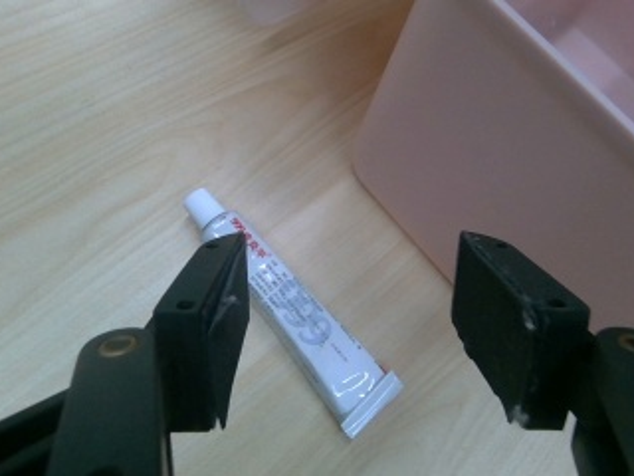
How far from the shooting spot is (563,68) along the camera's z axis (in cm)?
10.7

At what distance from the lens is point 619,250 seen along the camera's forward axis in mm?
128

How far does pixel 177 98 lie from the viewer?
224 millimetres

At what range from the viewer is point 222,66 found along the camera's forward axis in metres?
0.23

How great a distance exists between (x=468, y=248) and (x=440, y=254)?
0.388 ft

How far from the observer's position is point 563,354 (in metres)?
0.07

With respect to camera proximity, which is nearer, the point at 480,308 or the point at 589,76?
the point at 480,308

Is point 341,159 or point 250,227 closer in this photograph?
point 250,227

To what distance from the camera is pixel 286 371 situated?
193mm

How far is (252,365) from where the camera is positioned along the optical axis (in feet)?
0.63

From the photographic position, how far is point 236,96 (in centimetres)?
23.1

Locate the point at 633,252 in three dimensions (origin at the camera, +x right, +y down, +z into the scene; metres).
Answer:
(0.091, 0.004, 0.124)

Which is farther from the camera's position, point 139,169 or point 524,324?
point 139,169

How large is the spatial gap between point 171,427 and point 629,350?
0.245 ft

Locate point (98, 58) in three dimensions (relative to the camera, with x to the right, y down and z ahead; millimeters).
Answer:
(-115, -94, 222)

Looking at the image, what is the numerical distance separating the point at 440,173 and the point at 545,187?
44 millimetres

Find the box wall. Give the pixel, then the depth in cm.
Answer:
[506,127], 13.2 cm

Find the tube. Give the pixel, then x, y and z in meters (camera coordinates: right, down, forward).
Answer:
(298, 318), at (-0.008, 0.035, 0.187)

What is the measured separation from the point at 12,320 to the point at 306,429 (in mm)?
133
